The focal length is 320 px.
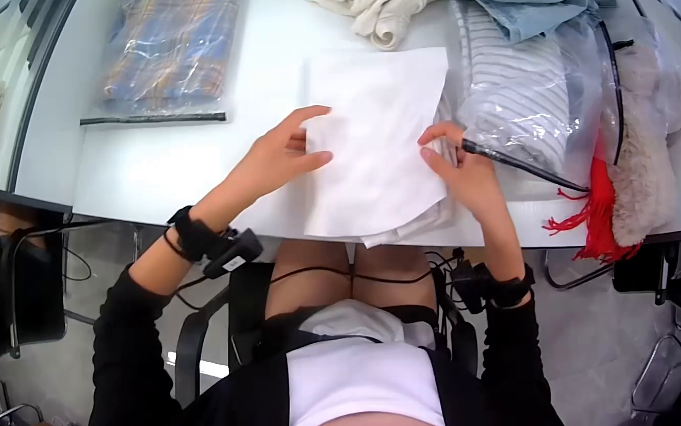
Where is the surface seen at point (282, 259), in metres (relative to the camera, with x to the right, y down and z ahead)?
(-0.107, 0.088, 0.587)

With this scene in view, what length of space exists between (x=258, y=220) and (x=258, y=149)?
0.381 feet

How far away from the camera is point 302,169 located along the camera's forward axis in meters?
0.32

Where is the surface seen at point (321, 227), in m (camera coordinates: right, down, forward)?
(-0.021, 0.016, 0.354)

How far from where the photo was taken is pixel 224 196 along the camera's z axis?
291 millimetres

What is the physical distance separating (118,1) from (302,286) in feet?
2.06

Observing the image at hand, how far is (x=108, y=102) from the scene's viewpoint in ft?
1.23

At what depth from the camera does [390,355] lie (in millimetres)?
267

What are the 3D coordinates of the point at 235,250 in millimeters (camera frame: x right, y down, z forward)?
(-110, 40, 320)

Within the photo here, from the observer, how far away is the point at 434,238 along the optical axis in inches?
14.61

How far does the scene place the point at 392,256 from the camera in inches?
23.16

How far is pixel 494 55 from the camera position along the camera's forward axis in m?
0.33

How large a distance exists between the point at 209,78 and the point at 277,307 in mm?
401

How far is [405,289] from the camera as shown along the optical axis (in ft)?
1.88

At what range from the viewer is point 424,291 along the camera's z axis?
0.57m
